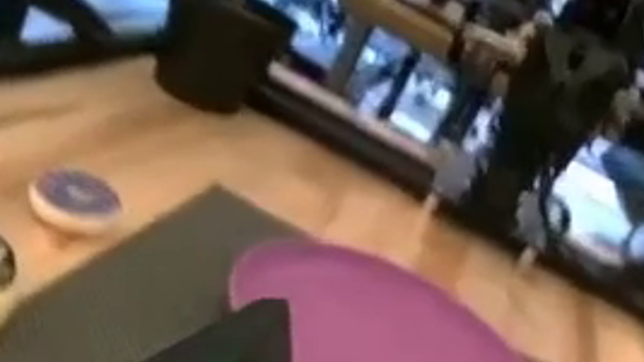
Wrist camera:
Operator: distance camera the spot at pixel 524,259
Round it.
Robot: ~0.73 meters
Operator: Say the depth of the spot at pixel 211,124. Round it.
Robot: ~0.70 meters
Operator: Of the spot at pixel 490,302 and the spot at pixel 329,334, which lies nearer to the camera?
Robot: the spot at pixel 329,334
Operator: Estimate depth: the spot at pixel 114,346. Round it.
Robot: ~0.38 meters
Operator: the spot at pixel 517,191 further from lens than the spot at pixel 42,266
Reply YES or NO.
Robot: YES
